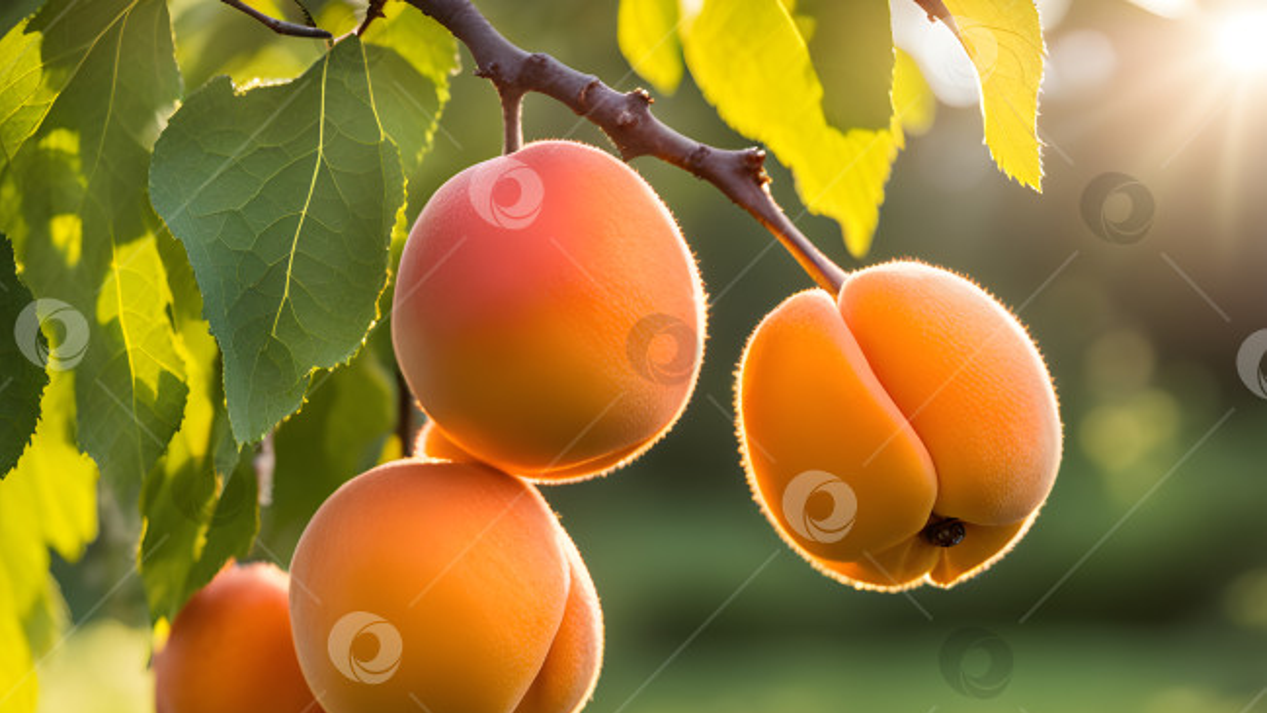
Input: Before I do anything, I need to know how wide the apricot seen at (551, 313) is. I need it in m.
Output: 0.045
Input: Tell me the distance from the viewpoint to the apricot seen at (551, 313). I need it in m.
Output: 0.294
